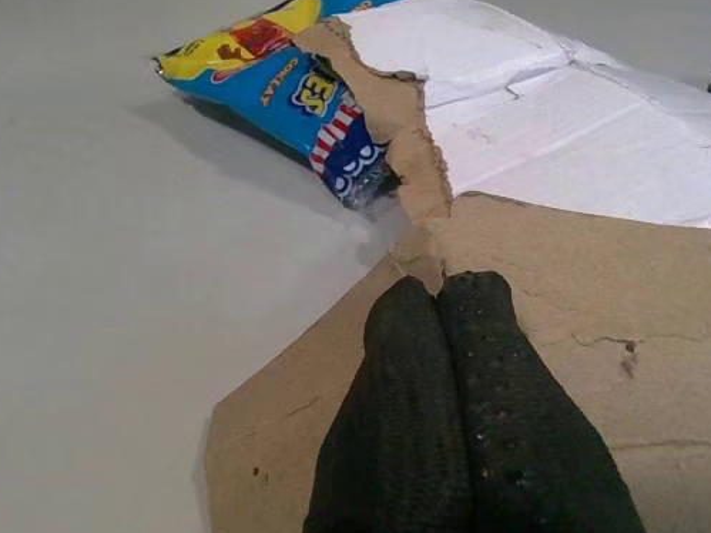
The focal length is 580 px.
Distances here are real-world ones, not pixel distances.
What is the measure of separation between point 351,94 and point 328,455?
17.0 centimetres

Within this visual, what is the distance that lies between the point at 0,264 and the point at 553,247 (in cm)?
18.3

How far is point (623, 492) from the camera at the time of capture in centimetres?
6.0

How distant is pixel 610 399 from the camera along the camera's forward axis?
102 millimetres

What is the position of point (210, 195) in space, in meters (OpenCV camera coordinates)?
(-0.057, -0.028, 0.231)

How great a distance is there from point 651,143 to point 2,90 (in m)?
0.332

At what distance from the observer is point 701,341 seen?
11.1cm

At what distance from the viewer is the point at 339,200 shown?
21.9cm

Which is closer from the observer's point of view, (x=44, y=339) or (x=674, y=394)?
(x=674, y=394)

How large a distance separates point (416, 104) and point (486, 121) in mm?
26

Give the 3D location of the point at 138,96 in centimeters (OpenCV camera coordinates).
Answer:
(-11.5, -9.1, 31.2)

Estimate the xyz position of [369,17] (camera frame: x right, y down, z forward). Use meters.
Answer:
(0.006, -0.098, 0.227)

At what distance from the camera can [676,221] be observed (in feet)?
0.523

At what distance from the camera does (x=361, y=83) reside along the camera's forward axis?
0.671 feet

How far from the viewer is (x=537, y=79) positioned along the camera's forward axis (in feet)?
0.707

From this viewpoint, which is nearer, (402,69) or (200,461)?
(200,461)

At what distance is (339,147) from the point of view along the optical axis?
21.3 cm

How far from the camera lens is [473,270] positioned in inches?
4.50

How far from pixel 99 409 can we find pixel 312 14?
22.0 cm

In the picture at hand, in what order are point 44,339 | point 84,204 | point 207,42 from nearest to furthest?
1. point 44,339
2. point 84,204
3. point 207,42

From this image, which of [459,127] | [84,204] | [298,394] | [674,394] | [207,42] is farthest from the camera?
[207,42]

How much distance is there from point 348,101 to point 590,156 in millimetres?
89

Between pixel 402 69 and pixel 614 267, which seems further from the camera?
pixel 402 69
